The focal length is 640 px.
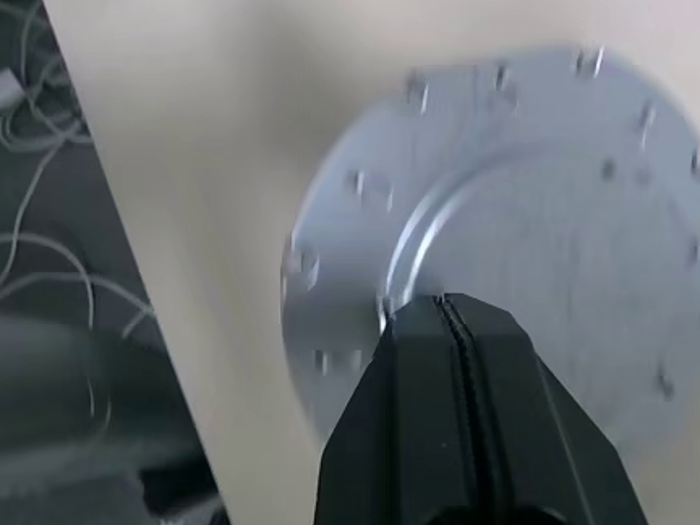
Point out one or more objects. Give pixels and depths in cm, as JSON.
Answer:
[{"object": "silver lid", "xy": [535, 247], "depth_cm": 11.0}]

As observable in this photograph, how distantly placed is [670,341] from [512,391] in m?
0.07

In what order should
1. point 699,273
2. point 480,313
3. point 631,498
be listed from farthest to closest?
point 699,273 → point 480,313 → point 631,498

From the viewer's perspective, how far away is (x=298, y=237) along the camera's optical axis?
0.10 meters

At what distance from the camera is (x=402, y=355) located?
0.07 m

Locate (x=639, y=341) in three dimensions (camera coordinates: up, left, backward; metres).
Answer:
(-0.014, -0.053, -0.115)

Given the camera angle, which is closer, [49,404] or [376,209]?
[376,209]

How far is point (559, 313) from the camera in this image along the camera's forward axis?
111 millimetres

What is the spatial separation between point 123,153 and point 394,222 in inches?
6.12

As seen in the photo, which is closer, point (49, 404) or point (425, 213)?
point (425, 213)

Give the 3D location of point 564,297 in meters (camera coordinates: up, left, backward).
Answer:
(-0.006, -0.038, -0.111)

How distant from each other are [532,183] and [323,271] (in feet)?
0.13

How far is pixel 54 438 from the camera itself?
378 mm

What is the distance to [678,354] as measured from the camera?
11.8 cm

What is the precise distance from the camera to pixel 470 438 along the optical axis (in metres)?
0.07

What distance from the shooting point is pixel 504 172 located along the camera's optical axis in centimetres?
10.8

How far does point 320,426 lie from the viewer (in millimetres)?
108

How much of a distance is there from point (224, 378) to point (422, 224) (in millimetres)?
107
